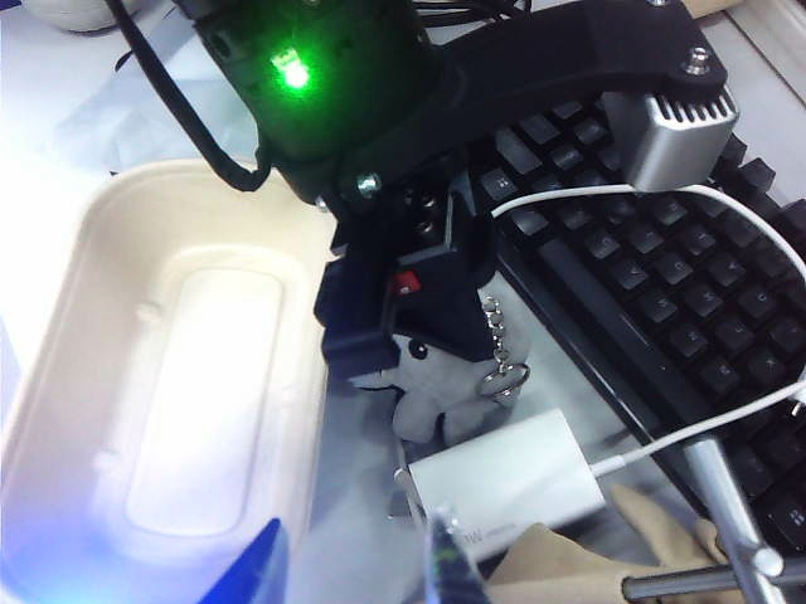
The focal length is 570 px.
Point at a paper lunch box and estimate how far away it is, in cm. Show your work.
Position in the image: (90, 415)
Endpoints: (32, 370), (323, 410)
Size in the image = √((323 - 32)² + (410 - 370)²) = 294 px
Actual size ≈ 11.5 cm
Depth = focal length × actual size / size in the image = 570 × 11.5 / 294 = 22.3 cm
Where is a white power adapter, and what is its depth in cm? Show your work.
Position in the image: (504, 485)
Endpoints: (450, 510), (581, 452)
Size in the image = √((581 - 450)² + (510 - 452)²) = 143 px
Actual size ≈ 5.6 cm
Depth = focal length × actual size / size in the image = 570 × 5.6 / 143 = 22.3 cm
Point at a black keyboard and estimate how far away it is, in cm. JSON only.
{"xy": [655, 291], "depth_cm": 26.3}
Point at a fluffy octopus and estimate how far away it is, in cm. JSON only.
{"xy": [445, 384], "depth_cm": 23.5}
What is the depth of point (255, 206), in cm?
27.3
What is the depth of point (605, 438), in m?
0.268
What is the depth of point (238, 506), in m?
0.244
